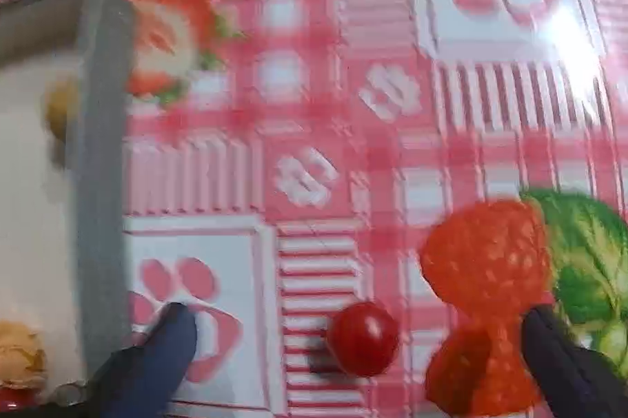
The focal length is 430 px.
The distance separating the red cherry tomato at column 362, row 339 and the tan fruit at column 14, row 350 is roughly 13.3 centimetres.
The true width of the red cherry tomato at column 362, row 339 is 2.1 centimetres.
